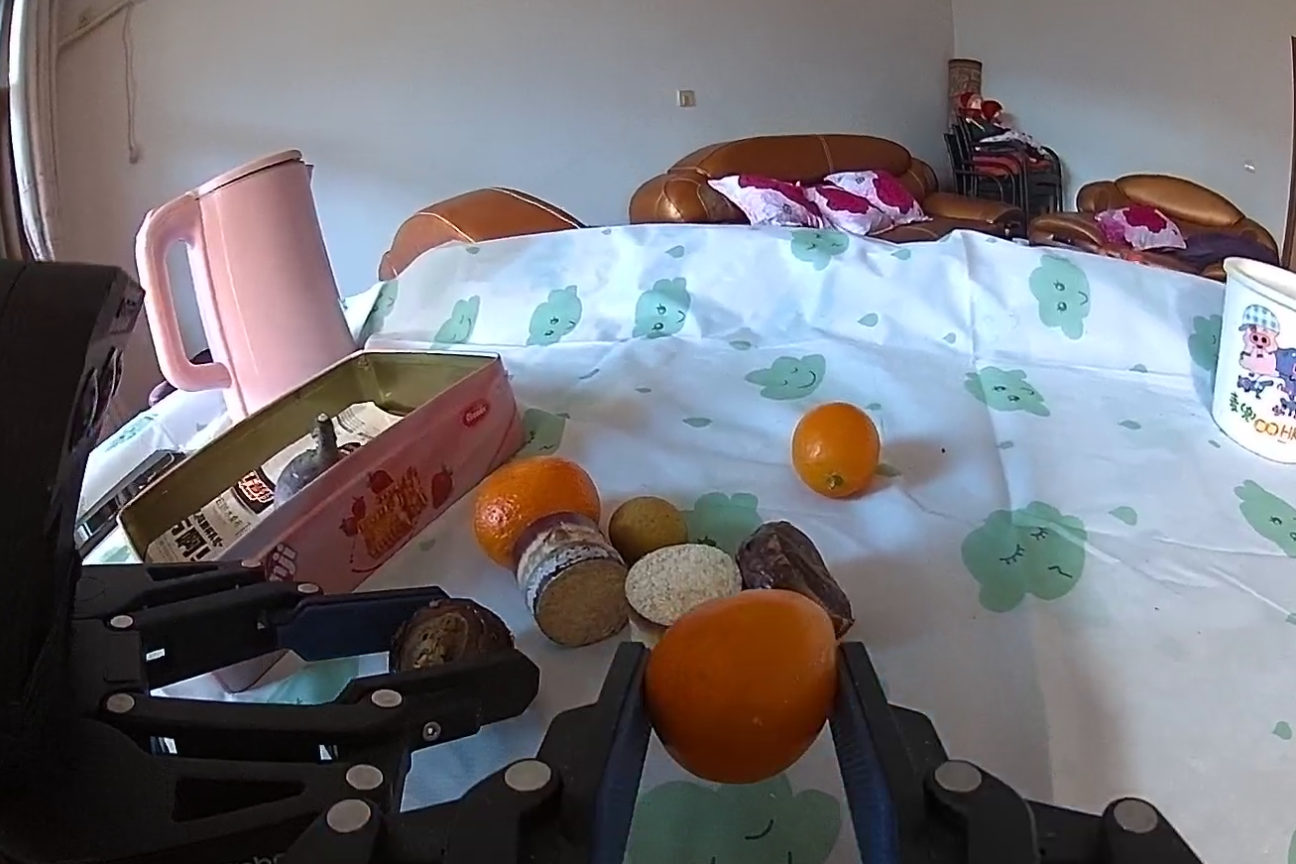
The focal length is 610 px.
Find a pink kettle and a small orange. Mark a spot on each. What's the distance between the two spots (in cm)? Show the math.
Pink kettle: at (258, 251), depth ≈ 34.4 cm
Small orange: at (836, 448), depth ≈ 23.1 cm
Gap across the image ≈ 45.8 cm
Depth gap = 34.4 - 23.1 = 11.3 cm
Total distance = sqrt(gap across the image^2 + depth gap^2) = sqrt(45.8^2 + 11.3^2) = 47.2 cm
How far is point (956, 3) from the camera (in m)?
3.228
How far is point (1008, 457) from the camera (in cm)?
25.4
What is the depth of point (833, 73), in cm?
295.7
